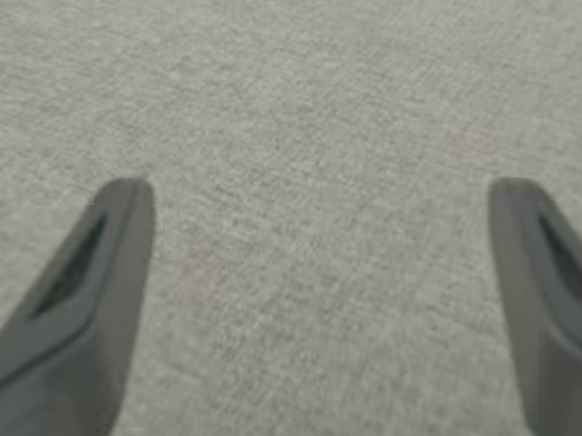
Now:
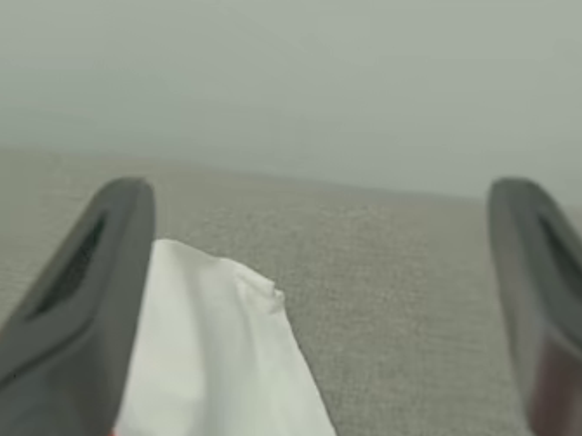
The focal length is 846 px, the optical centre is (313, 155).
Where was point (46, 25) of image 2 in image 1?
out of view
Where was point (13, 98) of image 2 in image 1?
out of view
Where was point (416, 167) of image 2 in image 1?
out of view
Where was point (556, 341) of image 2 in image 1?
on the gripper
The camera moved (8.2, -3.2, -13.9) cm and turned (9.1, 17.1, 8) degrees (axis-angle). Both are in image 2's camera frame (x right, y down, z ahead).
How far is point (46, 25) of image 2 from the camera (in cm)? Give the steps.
Match in image 1: out of view, so can't triangulate
Estimated depth ≈ 61.6 cm
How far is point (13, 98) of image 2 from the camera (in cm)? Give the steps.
Match in image 1: out of view, so can't triangulate
Estimated depth ≈ 64.6 cm
